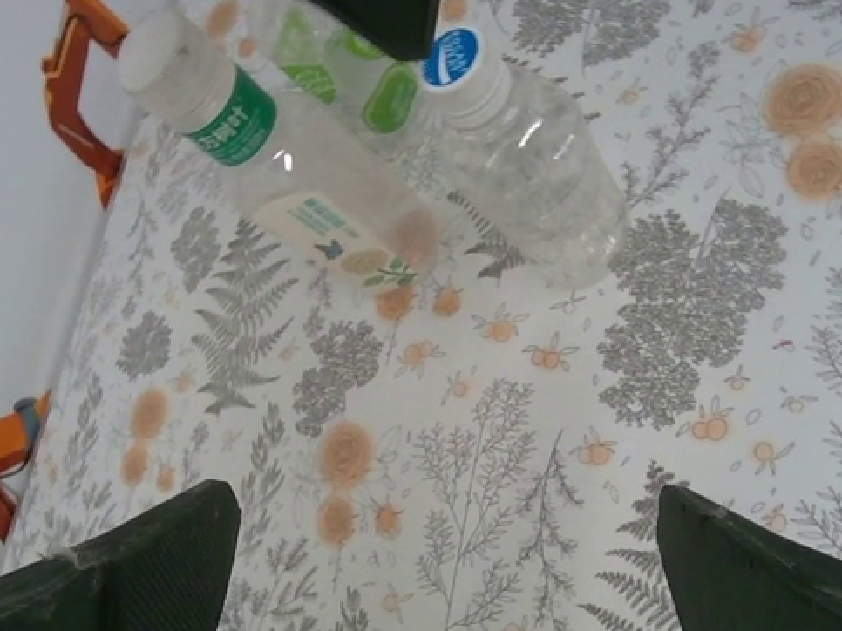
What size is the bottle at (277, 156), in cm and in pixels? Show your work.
Actual size ≈ 20.0 cm
Edges: (136, 25), (412, 281)
Apparent size = sqrt((412 - 136)^2 + (281 - 25)^2) = 376 px
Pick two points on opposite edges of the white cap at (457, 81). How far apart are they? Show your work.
Actual size ≈ 2.9 cm
Edges: (432, 99), (497, 55)
Apparent size = sqrt((497 - 432)^2 + (99 - 55)^2) = 78 px
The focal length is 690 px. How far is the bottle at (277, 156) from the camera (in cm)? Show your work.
Depth = focal length * actual size / apparent size = 690 * 20.0 / 376 = 36.7 cm
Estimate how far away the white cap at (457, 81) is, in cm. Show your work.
Depth = focal length * actual size / apparent size = 690 * 2.9 / 78 = 25.7 cm
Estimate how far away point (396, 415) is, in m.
0.428
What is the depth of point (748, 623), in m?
0.102
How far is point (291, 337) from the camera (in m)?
0.483
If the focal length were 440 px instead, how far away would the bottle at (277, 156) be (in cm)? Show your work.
Depth = focal length * actual size / apparent size = 440 * 20.0 / 376 = 23.4 cm
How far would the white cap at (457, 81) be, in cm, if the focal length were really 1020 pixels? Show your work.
Depth = focal length * actual size / apparent size = 1020 * 2.9 / 78 = 37.9 cm
